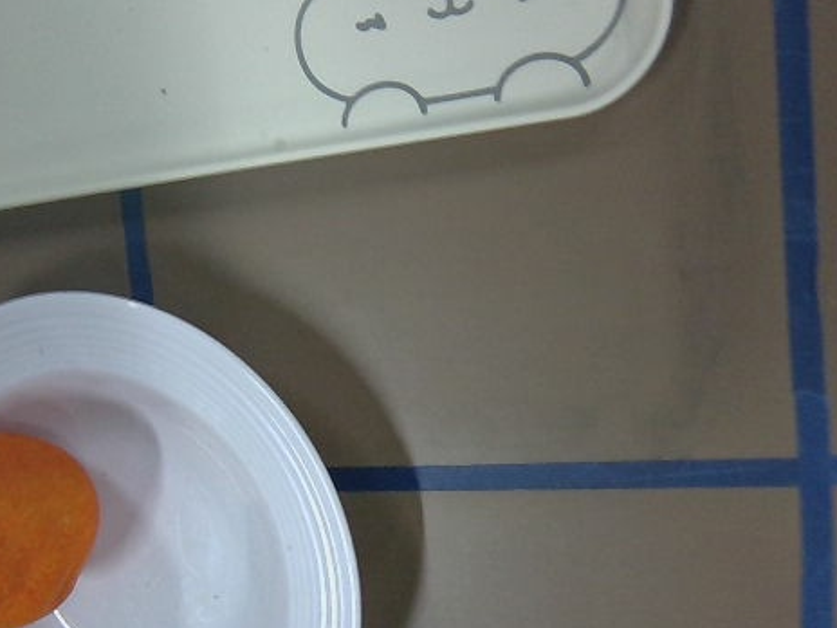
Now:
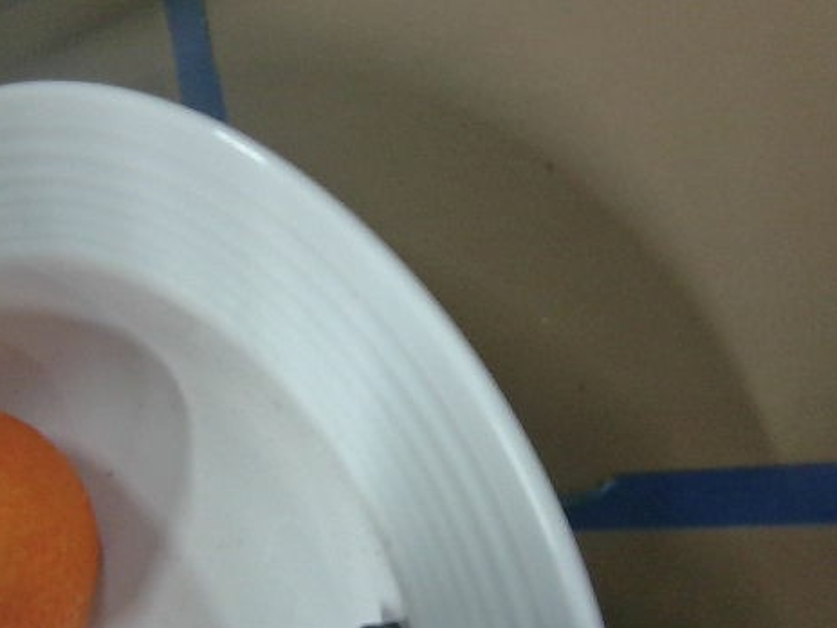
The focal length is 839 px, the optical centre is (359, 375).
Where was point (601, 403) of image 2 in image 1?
[340, 435]
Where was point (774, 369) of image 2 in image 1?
[409, 424]
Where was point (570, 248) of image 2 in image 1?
[329, 365]
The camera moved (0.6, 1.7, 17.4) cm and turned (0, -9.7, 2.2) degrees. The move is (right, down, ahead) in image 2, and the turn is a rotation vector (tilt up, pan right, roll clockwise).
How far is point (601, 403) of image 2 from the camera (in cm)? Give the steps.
Same point in image 1: (340, 435)
Lens distortion: small
With the camera's turn undone = (340, 435) rotated by (0, 9.7, -2.2) degrees = (485, 434)
Shift in x = 485 − 601 = -116 px
Pixels from centre = 485 − 359 = 126 px
Depth = (focal length × move right − pixels from centre × move ahead) / shift = (839 × 0.6 − 126 × 17.4) / (-116) = (503.4 − 2192.4) / (-116) = -1689 / (-116) = 14.6 cm
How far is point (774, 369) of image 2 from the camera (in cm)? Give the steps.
Same point in image 1: (409, 424)
Lens distortion: small
With the camera's turn undone = (409, 424) rotated by (0, 9.7, -2.2) degrees = (556, 420)
Shift in x = 556 − 774 = -218 px
Pixels from centre = 556 − 359 = 197 px
Depth = (focal length × move right − pixels from centre × move ahead) / shift = (839 × 0.6 − 197 × 17.4) / (-218) = (503.4 − 3427.8) / (-218) = -2924.4 / (-218) = 13.4 cm
